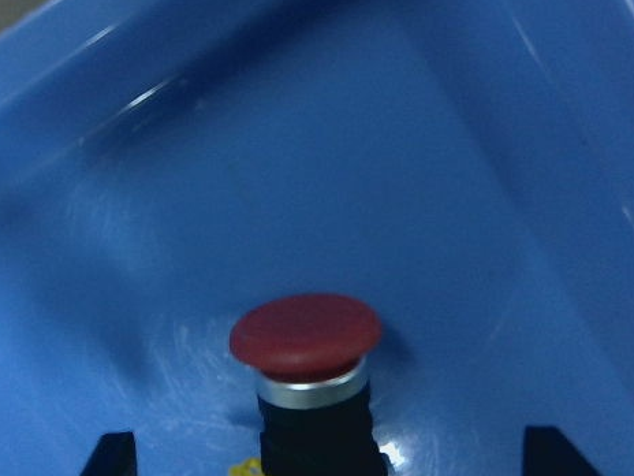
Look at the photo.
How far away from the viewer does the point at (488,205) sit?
Close to 0.173 m.
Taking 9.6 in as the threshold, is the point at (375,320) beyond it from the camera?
nope
